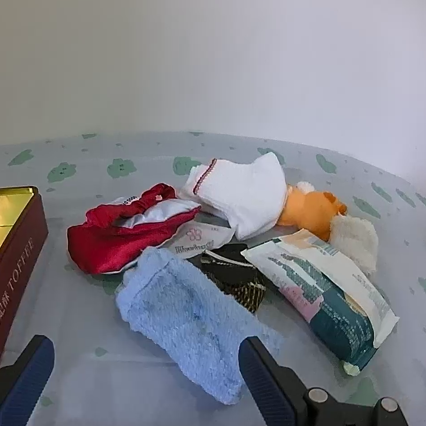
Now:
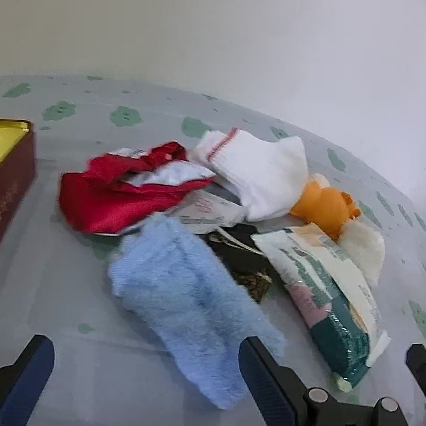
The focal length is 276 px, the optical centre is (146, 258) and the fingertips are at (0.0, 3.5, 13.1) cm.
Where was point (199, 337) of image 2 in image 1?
[195, 342]
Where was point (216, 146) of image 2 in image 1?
[199, 179]
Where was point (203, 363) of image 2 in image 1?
[200, 364]
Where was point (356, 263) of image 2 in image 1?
[349, 255]
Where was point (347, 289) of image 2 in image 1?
[340, 279]
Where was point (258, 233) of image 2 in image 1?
[248, 248]
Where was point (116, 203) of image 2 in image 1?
[116, 245]
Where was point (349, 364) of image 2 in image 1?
[352, 348]
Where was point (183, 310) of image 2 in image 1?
[180, 323]
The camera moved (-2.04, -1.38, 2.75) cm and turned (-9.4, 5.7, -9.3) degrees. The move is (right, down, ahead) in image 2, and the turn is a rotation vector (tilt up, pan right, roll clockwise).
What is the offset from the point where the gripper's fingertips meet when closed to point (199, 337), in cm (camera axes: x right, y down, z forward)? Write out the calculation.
Same point in image 1: (195, 342)
Lens distortion: small
Corrected for the turn = (195, 342) rotated by (9.4, -5.7, 9.3) degrees = (156, 298)
Parallax in x = 156 − 199 = -43 px
Pixels from centre = 156 − 146 = 10 px
Depth = (focal length × move right − pixels from centre × move ahead) ÷ parallax = (276 × (-2.04) − 10 × 2.75) ÷ (-43) = (-563.04 − 27.5) ÷ (-43) = -590.54 ÷ (-43) = 13.7 cm
Right of the camera ≈ 2.8 cm
Down from the camera ≈ 4.1 cm
Offset = (right, down, depth) − fingertips = (2.8, 4.1, 13.7) − (0.0, 3.5, 13.1) = (2.8, 0.6, 0.6) cm
Between the fingers? maybe
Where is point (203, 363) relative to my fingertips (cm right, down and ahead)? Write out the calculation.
Same point in image 1: (200, 364)
Lens distortion: small
Corrected for the turn = (200, 364) rotated by (9.4, -5.7, 9.3) degrees = (157, 319)
Parallax in x = 157 − 203 = -46 px
Pixels from centre = 157 − 146 = 11 px
Depth = (focal length × move right − pixels from centre × move ahead) ÷ parallax = (276 × (-2.04) − 11 × 2.75) ÷ (-46) = (-563.04 − 30.25) ÷ (-46) = -593.29 ÷ (-46) = 12.9 cm
Right of the camera ≈ 2.8 cm
Down from the camera ≈ 5.2 cm
Offset = (right, down, depth) − fingertips = (2.8, 5.2, 12.9) − (0.0, 3.5, 13.1) = (2.8, 1.7, -0.2) cm
Between the fingers? maybe
